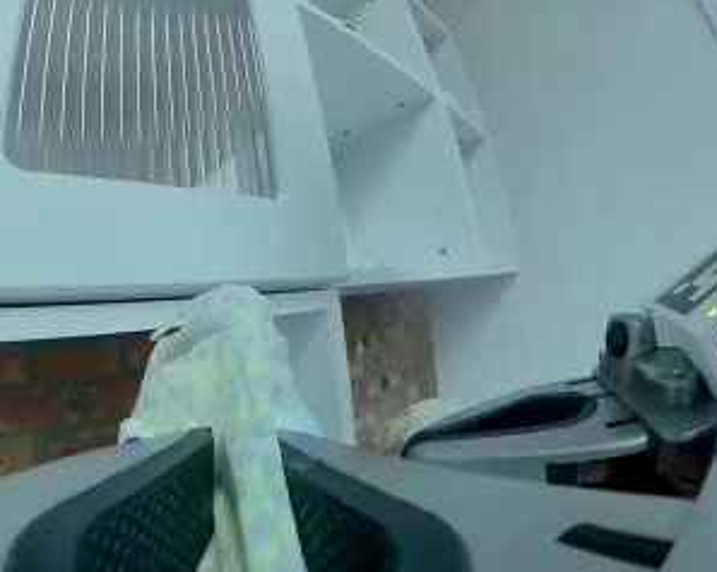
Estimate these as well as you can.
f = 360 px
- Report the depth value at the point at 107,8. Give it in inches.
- Roughly 6.2 inches
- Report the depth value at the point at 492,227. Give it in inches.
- Roughly 35.0 inches
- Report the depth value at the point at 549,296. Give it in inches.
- Roughly 34.4 inches
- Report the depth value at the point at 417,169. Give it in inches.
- Roughly 26.8 inches
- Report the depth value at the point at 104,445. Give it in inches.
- Roughly 14.9 inches
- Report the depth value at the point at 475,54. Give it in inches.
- Roughly 45.6 inches
